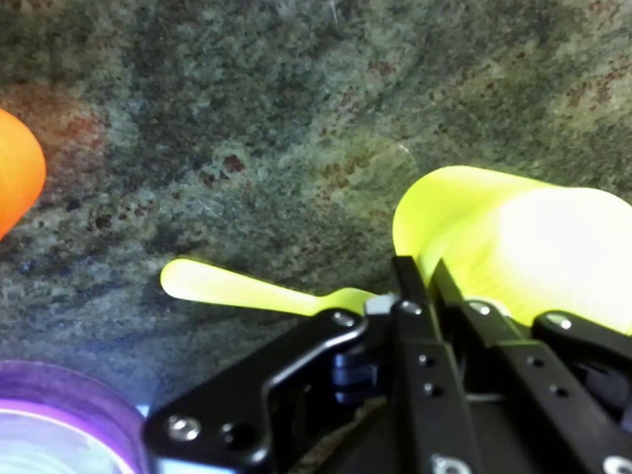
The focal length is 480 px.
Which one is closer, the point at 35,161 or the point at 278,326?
the point at 35,161

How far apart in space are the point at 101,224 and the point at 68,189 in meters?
0.024

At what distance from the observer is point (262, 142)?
0.262m

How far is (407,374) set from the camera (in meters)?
0.092

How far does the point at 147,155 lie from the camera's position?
25.5cm

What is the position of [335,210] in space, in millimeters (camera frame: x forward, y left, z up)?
(281, -11, 15)

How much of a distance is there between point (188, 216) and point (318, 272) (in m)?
0.082

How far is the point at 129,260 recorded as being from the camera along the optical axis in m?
0.270

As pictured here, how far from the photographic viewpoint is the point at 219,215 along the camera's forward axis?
27.1 cm

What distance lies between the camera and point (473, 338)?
11.4 cm

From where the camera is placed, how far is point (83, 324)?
0.277m

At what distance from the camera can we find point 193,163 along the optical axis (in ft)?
0.853

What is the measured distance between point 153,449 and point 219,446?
0.037 ft

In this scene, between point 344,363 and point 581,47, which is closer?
point 344,363

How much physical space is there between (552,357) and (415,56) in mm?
205

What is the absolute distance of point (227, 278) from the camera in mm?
279

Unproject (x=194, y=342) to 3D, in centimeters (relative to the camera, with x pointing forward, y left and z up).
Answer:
(29.1, 7.3, -6.3)

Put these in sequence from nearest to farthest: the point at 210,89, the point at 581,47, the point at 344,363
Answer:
the point at 344,363 → the point at 210,89 → the point at 581,47

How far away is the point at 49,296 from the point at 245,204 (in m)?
0.119

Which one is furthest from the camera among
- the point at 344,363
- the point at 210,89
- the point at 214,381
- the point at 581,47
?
the point at 581,47

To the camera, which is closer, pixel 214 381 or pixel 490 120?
pixel 214 381

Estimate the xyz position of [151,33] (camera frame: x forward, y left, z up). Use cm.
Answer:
(23.9, 8.0, 10.0)

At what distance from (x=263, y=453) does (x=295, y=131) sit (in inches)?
7.91
